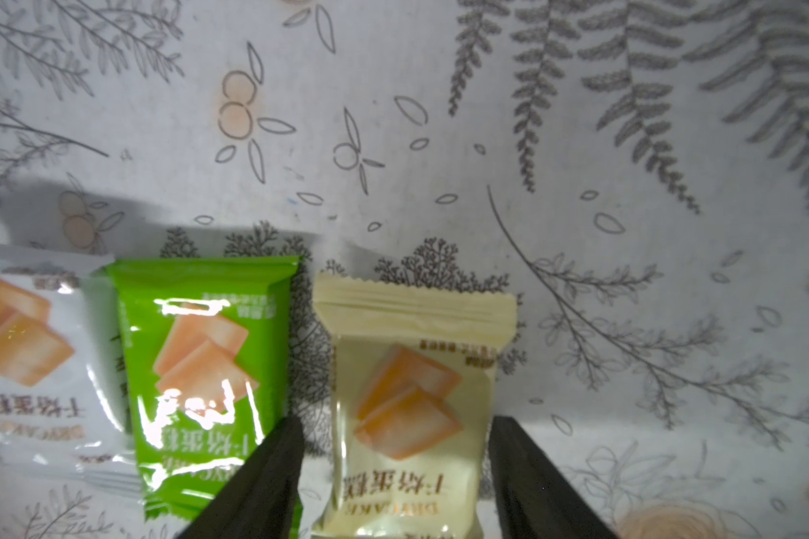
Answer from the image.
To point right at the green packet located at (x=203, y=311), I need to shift 5.1 cm left and 3.7 cm up.
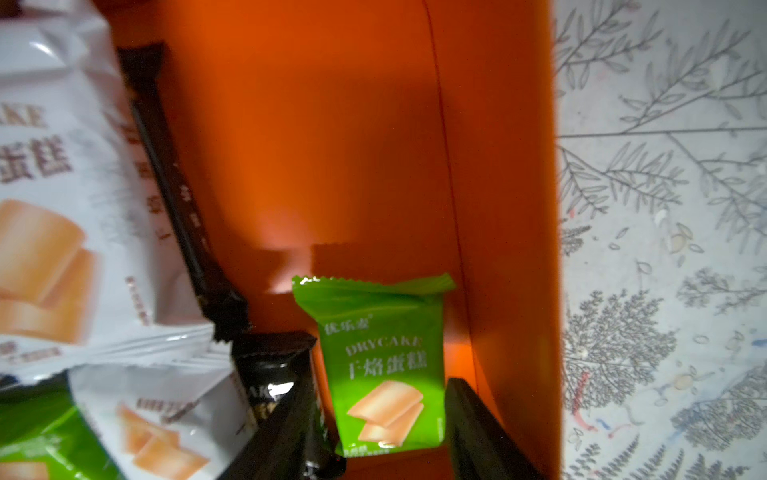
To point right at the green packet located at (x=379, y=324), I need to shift 0.1 cm left and 2.4 cm up.
